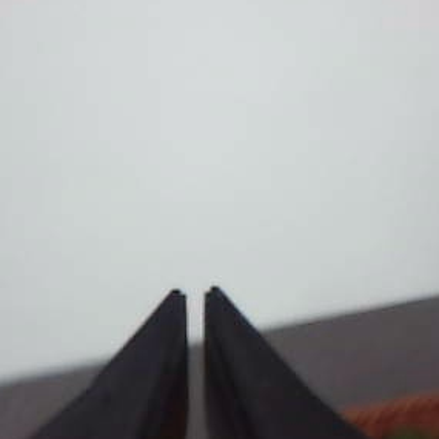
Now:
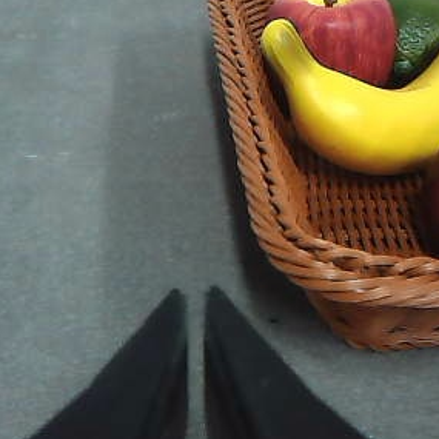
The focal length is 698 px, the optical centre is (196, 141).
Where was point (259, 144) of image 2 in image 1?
out of view
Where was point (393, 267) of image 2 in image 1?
out of view
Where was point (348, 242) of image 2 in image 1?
out of view
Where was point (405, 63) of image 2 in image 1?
out of view
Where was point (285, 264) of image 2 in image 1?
out of view
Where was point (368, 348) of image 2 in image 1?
out of view
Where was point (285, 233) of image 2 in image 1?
out of view
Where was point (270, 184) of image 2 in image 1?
out of view
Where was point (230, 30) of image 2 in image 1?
out of view
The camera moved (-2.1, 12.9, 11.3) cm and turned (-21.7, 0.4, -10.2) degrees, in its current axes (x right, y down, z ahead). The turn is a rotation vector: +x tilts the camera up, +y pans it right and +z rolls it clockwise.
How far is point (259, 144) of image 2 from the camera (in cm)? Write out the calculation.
Match in image 1: out of view, so can't triangulate
Depth ≈ 26.8 cm
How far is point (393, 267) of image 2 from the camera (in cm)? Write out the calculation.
Match in image 1: out of view, so can't triangulate
Depth ≈ 21.1 cm
